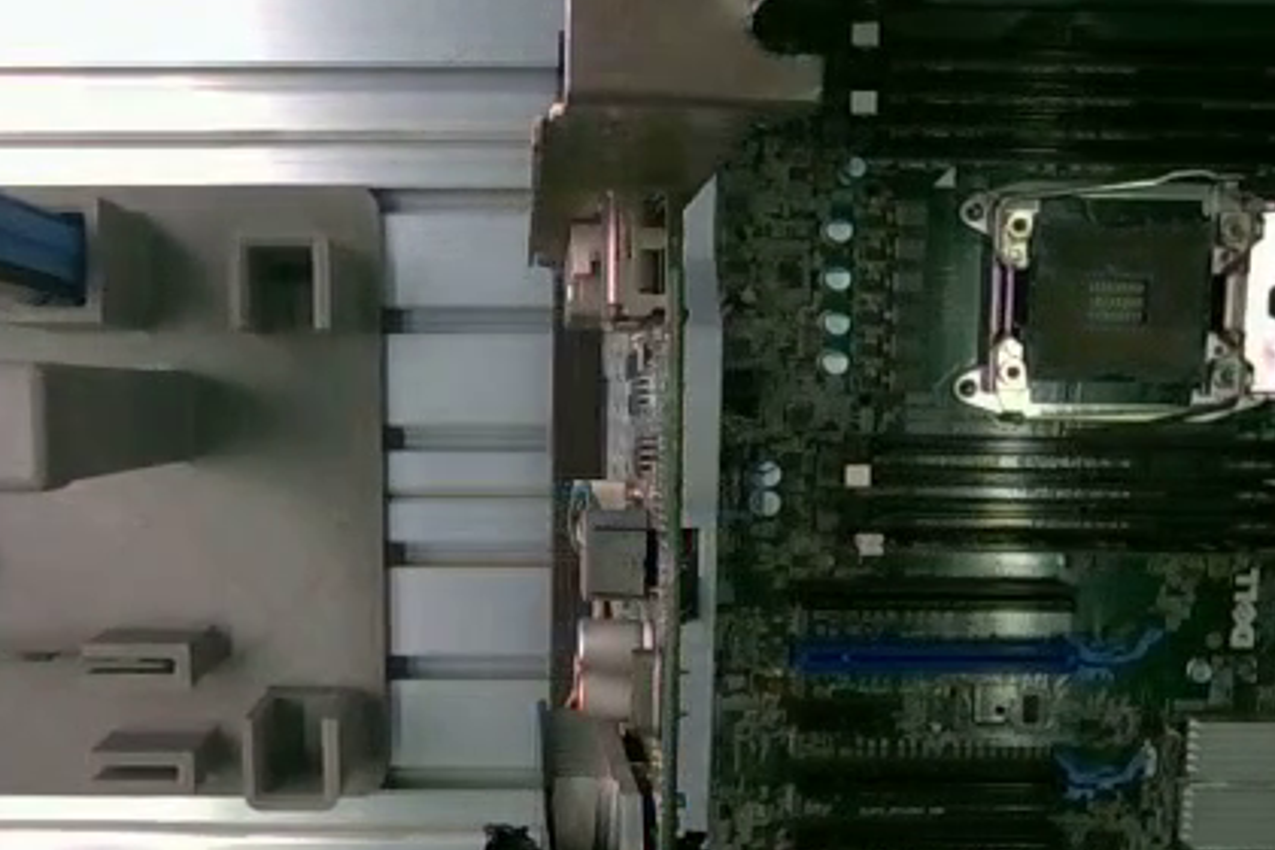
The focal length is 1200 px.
Prompt: Compute the depth of the motherboard in camera coordinates.
Response: 39.2 centimetres

Prompt: Compute the depth of the CPU socket in camera coordinates.
Response: 37.9 centimetres

Prompt: how wide the CPU socket is?
Response: 8.1 centimetres

